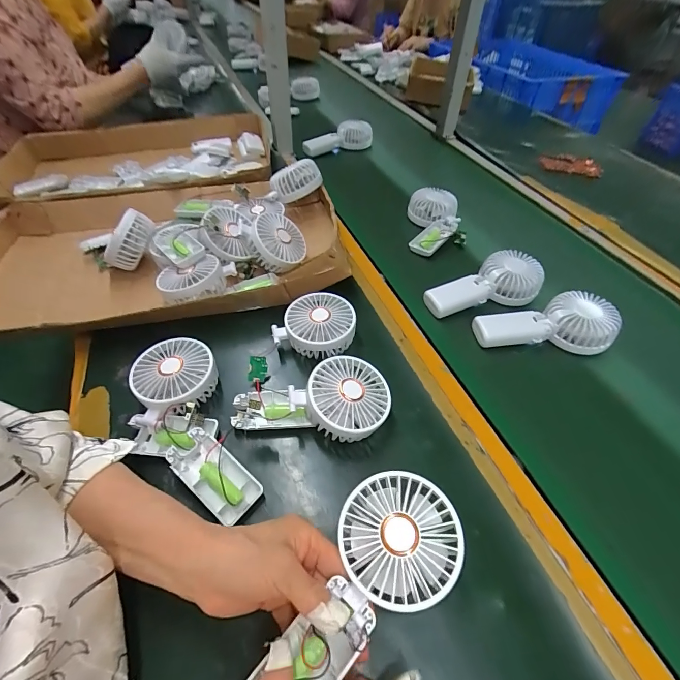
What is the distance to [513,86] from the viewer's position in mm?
1320

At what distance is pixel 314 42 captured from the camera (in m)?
1.493

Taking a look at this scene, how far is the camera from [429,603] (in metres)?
0.233

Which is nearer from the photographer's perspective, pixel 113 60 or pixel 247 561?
pixel 247 561

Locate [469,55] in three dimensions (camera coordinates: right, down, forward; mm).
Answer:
(322, -708, 897)

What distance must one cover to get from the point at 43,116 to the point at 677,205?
1.454 meters

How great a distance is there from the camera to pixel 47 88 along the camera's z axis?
819 mm

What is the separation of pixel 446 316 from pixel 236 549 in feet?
1.282

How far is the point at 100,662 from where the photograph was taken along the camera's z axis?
226 mm

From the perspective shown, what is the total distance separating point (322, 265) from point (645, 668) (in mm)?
475

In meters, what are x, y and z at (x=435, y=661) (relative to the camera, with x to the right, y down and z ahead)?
(0.072, 0.241, 0.270)

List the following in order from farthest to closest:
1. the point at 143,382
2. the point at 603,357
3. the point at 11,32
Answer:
the point at 11,32, the point at 603,357, the point at 143,382

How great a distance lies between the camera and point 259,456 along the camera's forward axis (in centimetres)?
41.6

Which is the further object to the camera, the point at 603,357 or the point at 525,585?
the point at 603,357

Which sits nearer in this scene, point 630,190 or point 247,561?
point 247,561

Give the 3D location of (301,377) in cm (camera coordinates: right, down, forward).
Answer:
(-5.0, 4.8, 46.5)

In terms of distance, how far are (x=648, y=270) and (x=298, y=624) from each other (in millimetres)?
713

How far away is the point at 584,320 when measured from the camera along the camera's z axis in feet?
1.518

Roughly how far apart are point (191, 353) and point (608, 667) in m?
0.458

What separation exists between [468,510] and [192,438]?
276mm

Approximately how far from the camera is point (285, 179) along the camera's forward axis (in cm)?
59.6

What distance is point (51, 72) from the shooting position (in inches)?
35.22

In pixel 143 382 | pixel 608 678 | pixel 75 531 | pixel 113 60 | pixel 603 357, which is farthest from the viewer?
pixel 113 60
